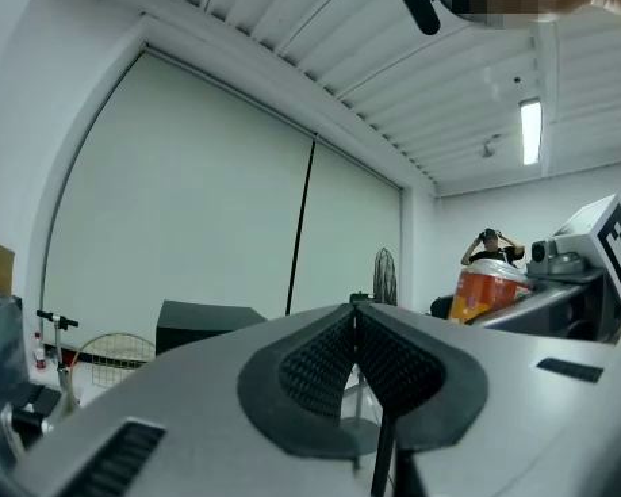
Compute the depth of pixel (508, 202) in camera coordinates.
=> 220 centimetres
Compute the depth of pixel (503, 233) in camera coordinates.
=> 225 centimetres
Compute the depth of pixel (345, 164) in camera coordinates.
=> 215 centimetres
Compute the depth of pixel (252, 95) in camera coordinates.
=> 147 centimetres
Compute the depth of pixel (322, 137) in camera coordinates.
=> 194 centimetres
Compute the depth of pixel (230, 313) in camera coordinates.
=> 82 centimetres
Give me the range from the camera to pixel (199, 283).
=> 139 centimetres
